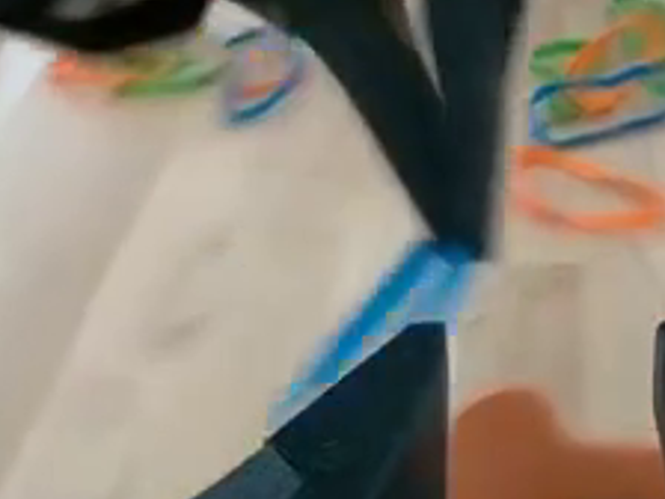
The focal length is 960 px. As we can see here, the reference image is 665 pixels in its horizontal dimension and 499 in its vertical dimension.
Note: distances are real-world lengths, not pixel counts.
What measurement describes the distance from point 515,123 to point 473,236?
0.824 feet

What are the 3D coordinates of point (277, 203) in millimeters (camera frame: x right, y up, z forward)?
(-22, 20, 417)

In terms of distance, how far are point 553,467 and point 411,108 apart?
0.114 meters

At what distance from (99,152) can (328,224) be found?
0.439 feet

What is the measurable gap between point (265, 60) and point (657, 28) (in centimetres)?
20.4

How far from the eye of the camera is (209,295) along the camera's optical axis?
0.382 m

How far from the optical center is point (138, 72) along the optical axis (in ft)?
1.695

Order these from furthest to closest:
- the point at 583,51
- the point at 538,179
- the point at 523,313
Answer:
the point at 583,51, the point at 538,179, the point at 523,313

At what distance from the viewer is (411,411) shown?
0.080 metres

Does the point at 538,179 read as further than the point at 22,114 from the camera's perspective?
No

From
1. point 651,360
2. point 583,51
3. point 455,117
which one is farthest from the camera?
point 583,51

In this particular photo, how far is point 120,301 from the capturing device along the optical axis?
38.8cm

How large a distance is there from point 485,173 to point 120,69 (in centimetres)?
36.3

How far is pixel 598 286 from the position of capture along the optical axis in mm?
345

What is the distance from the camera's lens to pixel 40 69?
0.545 m

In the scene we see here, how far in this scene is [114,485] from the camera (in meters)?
0.320

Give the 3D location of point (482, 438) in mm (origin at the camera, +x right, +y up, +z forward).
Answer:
(38, -48, 242)

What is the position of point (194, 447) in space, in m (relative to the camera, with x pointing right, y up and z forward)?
(-0.044, -0.064, 0.326)

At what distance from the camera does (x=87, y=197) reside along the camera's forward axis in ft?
1.461

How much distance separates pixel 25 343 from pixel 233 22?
242 mm

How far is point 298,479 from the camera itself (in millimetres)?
69

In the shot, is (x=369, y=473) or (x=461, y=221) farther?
(x=461, y=221)

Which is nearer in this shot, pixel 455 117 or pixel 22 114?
pixel 455 117
